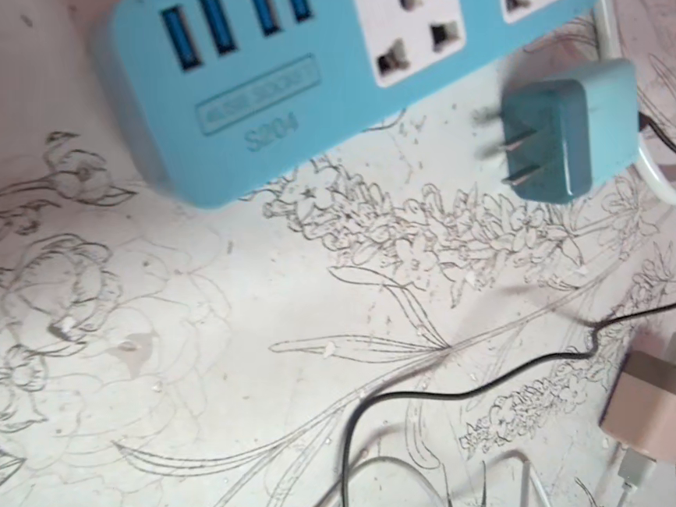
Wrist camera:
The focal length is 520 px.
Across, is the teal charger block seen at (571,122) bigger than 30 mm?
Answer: yep
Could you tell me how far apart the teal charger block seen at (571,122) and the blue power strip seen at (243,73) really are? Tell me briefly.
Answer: Just about 128 mm.
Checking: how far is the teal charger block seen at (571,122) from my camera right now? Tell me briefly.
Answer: It's about 187 mm away.
